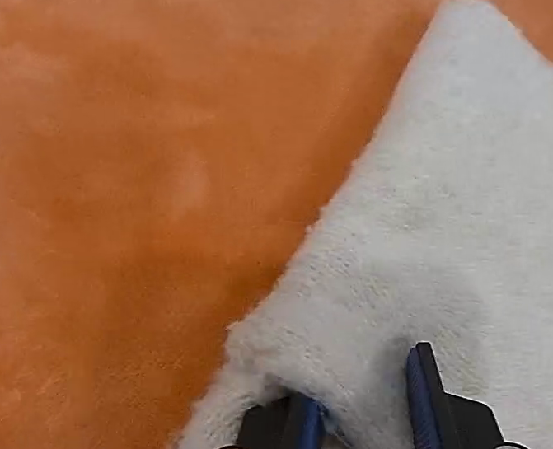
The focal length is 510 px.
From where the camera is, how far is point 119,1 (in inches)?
6.85

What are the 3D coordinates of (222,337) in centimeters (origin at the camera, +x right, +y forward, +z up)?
(-1.4, 12.6, -2.8)

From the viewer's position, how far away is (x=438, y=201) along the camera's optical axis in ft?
0.505

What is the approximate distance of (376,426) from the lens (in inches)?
4.22

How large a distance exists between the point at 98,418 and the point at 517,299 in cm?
12.6

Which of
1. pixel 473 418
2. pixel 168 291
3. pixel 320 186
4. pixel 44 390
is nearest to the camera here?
pixel 473 418

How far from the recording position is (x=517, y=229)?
161 millimetres

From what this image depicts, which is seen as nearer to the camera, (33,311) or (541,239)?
(33,311)

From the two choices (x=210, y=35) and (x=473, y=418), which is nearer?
(x=473, y=418)

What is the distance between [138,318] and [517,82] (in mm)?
182

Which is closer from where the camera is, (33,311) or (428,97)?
(33,311)

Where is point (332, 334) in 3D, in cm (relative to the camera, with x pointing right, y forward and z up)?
(1.3, 11.7, -2.6)

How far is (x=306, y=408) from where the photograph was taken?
96 mm

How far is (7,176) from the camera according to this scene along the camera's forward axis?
12.9 cm

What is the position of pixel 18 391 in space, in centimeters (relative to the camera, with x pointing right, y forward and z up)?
(-6.2, 10.5, -3.8)

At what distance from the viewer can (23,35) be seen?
0.154 meters

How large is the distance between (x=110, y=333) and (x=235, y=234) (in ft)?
0.146

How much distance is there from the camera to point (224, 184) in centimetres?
15.0

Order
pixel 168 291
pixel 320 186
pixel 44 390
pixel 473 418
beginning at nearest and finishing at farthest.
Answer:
pixel 473 418, pixel 44 390, pixel 168 291, pixel 320 186

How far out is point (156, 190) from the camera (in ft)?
0.466

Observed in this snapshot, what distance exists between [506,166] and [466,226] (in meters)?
0.038

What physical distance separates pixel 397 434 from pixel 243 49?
0.457 ft

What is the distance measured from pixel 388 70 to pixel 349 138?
0.048 m
